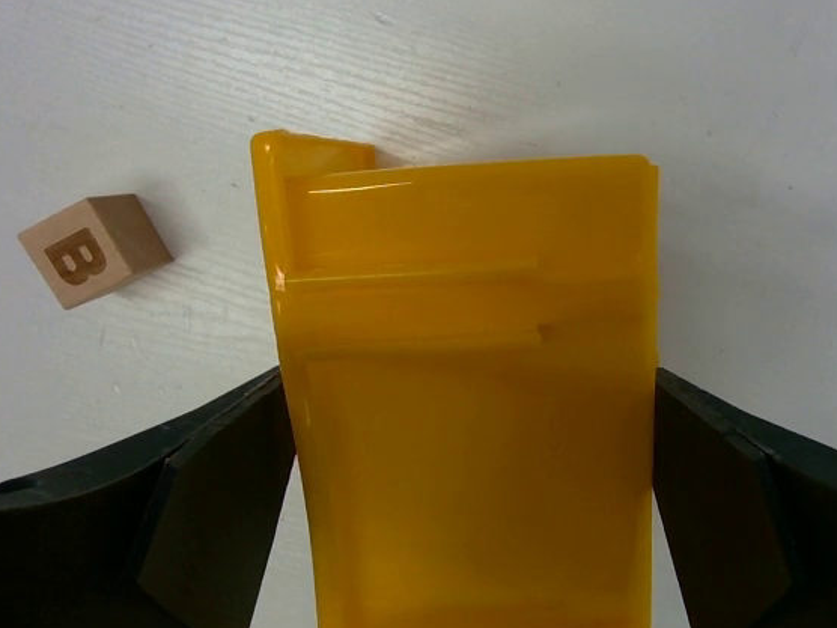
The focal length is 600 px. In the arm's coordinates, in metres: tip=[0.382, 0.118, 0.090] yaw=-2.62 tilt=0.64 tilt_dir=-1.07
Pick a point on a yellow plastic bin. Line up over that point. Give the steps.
Yellow plastic bin: pixel (465, 306)
Spot straight below the gripper: (466, 378)
Gap right in the image ≈ 0.001 m
Gap up in the image ≈ 0.025 m
Image right, in the arm's axes = (cos(yaw), sin(yaw)) = (cos(-2.62), sin(-2.62)) = (-0.867, -0.498)
Image up, in the arm's axes = (-sin(yaw), cos(yaw)) = (0.498, -0.867)
Move = gap right · image right + gap up · image up = 0.001 · (-0.867, -0.498) + 0.025 · (0.498, -0.867) = (0.012, -0.022) m
Goal = tip + move = (0.382, 0.118) + (0.012, -0.022) = (0.394, 0.096) m
Length of the move = √(0.012² + (-0.022)²) = 0.025 m
Lined up before moving (within 0.02 m)? 0.025 ≥ 0.02, so no
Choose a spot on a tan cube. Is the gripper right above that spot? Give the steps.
Tan cube: pixel (101, 241)
Spot straight below the gripper: (466, 378)
Gap right in the image ≈ -0.123 m
Gap up in the image ≈ 0.028 m
Image right, in the arm's axes = (cos(yaw), sin(yaw)) = (cos(-2.62), sin(-2.62)) = (-0.867, -0.498)
Image up, in the arm's axes = (-sin(yaw), cos(yaw)) = (0.498, -0.867)
Move = gap right · image right + gap up · image up = -0.123 · (-0.867, -0.498) + 0.028 · (0.498, -0.867) = (0.121, 0.037) m
Goal = tip + move = (0.382, 0.118) + (0.121, 0.037) = (0.503, 0.155) m
Length of the move = √(0.121² + 0.037²) = 0.127 m
Lined up (within 0.02 m)? 0.127 ≥ 0.02, so no
